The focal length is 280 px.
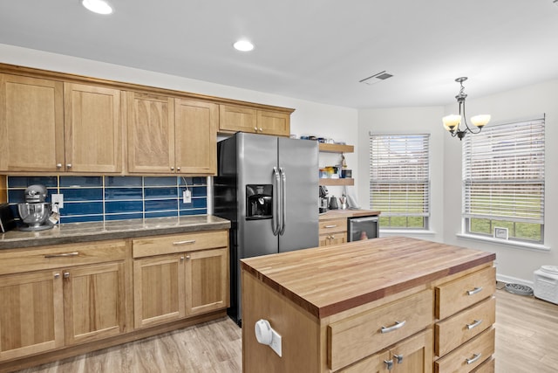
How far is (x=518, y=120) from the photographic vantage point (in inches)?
141

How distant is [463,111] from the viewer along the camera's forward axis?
13.1 feet

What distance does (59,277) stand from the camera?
81.0 inches

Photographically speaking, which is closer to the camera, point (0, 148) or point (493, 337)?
point (493, 337)

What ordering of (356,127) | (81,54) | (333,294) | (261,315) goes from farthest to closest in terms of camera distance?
(356,127), (81,54), (261,315), (333,294)

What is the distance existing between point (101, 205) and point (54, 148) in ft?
2.19

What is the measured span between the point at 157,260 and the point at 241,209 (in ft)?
2.79

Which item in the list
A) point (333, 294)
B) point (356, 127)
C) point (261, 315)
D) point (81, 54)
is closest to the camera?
point (333, 294)

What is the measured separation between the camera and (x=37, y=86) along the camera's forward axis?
225cm

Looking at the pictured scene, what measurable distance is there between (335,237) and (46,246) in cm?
282

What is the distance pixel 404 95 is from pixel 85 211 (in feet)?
13.3

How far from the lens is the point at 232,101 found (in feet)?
10.1

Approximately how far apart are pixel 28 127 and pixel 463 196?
522cm

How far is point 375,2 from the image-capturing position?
1.83 meters

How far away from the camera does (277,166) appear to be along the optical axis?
2832 millimetres

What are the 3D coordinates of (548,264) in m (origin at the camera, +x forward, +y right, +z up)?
(3.37, 3.29, -0.94)

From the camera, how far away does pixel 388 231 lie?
4.46 m

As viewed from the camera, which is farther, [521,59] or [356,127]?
[356,127]

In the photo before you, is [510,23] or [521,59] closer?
[510,23]

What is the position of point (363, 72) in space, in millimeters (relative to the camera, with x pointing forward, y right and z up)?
(3023, 919, 1247)

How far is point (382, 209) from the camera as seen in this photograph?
4.53m

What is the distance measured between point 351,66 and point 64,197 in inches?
122

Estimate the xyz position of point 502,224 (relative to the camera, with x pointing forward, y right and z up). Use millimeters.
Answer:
(3854, 3112, -522)
